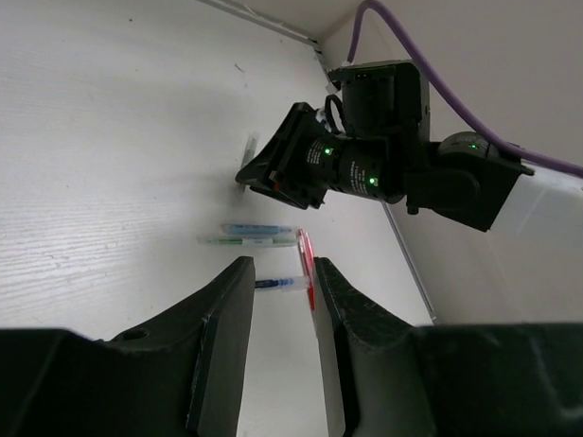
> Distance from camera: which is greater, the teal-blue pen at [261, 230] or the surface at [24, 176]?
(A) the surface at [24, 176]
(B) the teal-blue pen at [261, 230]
B
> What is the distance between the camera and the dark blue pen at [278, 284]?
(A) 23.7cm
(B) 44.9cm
B
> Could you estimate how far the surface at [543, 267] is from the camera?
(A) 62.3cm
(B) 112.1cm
A
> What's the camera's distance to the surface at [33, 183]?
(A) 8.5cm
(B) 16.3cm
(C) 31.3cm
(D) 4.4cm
C
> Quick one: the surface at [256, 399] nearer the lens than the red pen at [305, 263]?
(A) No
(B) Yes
B
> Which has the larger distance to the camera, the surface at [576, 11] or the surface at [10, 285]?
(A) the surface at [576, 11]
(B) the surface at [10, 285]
A
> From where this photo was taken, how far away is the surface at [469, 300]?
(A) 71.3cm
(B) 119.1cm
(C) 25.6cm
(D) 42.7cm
A
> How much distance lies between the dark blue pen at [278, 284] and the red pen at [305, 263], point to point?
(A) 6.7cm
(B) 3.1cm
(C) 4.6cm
A
